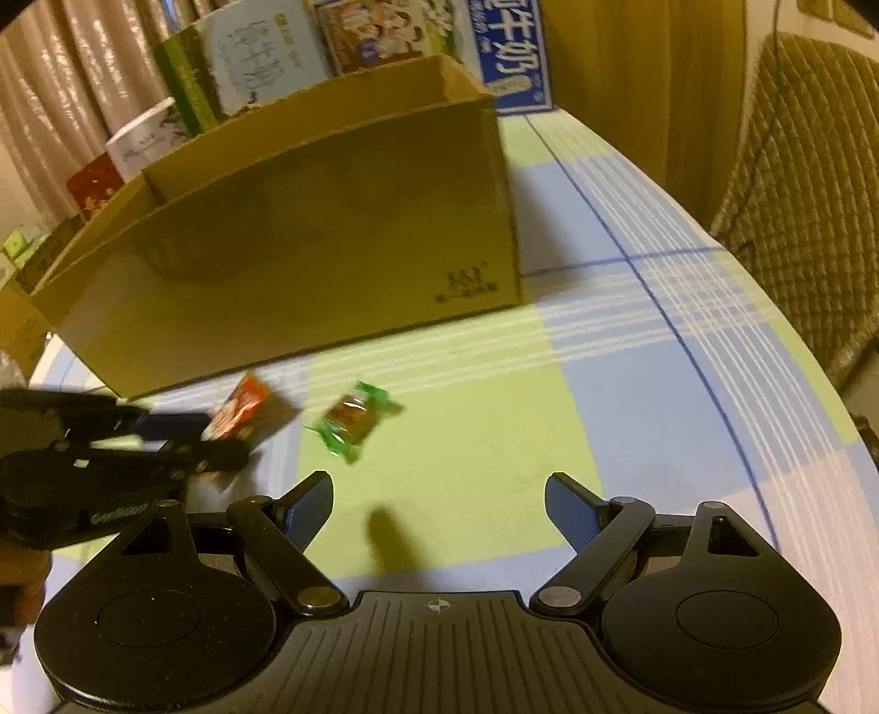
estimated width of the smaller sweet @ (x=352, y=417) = 24 mm
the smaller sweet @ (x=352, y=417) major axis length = 44 mm
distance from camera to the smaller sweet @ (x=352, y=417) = 211 mm
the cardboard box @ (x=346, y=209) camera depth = 184 mm
